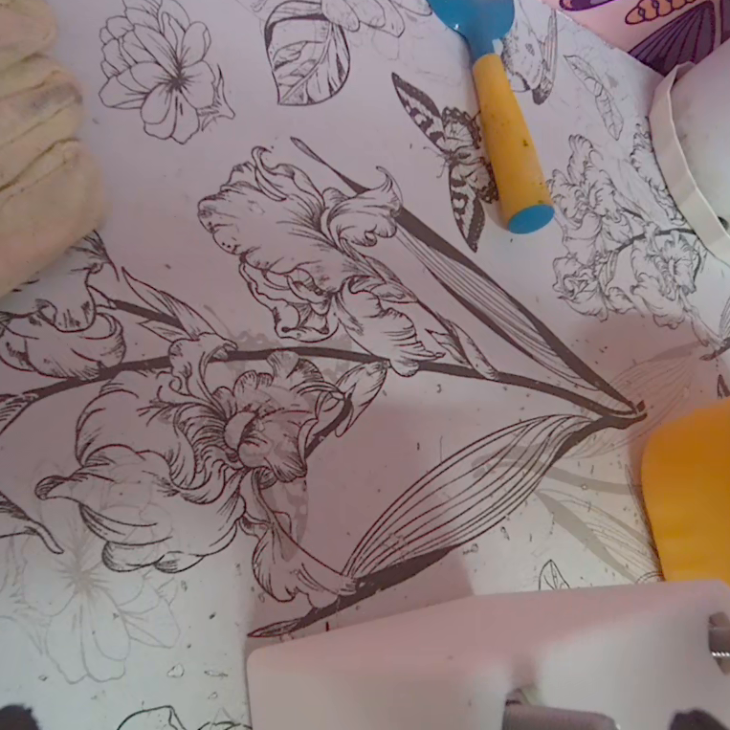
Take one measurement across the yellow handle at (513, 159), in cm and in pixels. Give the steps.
True size ≈ 10.6 cm
Edges: (487, 54), (531, 232)
Apparent size = √((531 − 487)² + (232 − 54)²) = 183 px
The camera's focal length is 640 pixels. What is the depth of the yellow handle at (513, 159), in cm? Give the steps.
Distance = focal length × true size / apparent size = 640 × 10.6 / 183 = 37.1 cm
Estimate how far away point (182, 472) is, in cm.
22.0
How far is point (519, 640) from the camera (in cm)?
14.3
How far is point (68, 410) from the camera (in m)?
0.205
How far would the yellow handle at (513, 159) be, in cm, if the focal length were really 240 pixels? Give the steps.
Distance = focal length × true size / apparent size = 240 × 10.6 / 183 = 13.9 cm
